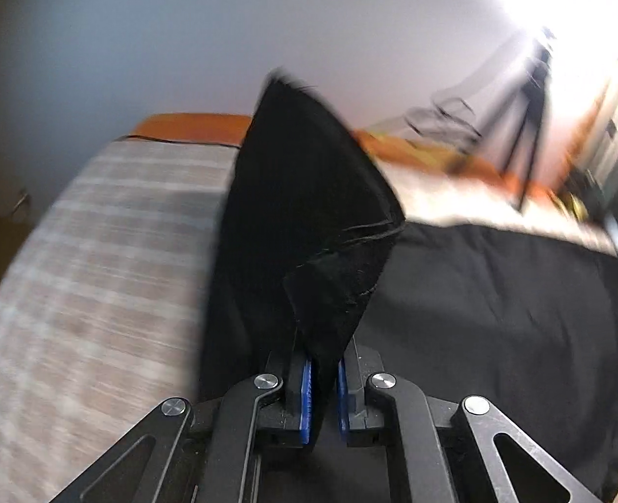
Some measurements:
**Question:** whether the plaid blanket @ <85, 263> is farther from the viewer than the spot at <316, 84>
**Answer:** No.

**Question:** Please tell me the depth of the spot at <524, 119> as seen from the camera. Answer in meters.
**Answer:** 0.240 meters.

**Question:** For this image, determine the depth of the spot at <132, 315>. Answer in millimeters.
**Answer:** 163 millimeters.

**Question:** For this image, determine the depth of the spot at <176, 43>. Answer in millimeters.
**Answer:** 295 millimeters.

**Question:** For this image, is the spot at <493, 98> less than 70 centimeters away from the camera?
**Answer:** Yes.

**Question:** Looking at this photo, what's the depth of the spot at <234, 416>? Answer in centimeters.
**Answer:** 6.5 centimeters.

